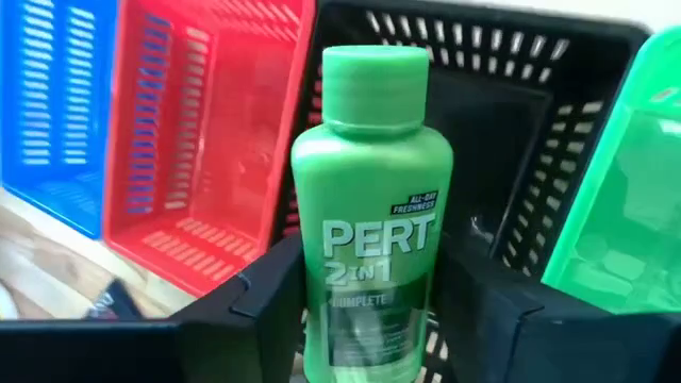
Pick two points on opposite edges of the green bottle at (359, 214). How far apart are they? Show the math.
Real size ≈ 3.4 cm
Edges: (299, 214), (443, 214)
Size in pixels = 443 - 299 = 144 px
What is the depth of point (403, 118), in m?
0.072
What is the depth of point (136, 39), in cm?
18.3
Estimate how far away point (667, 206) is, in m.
0.140
